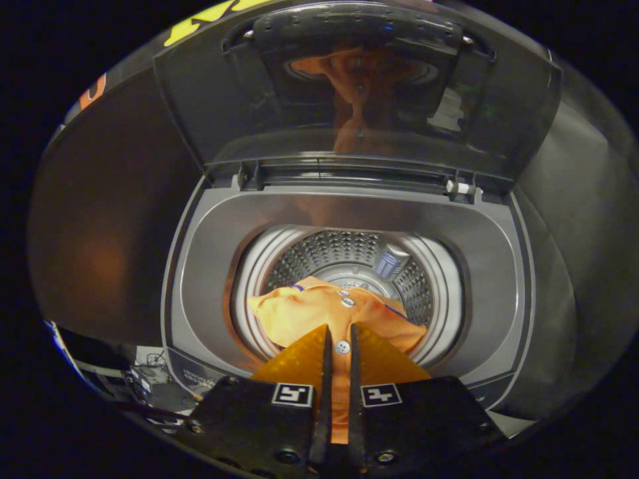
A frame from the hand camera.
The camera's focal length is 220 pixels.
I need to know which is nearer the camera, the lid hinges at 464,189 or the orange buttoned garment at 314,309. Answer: the orange buttoned garment
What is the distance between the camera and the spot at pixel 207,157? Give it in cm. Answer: 20.9 cm
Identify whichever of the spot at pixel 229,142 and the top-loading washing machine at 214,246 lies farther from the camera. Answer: the top-loading washing machine at 214,246
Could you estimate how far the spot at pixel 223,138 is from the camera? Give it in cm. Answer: 18.6 cm
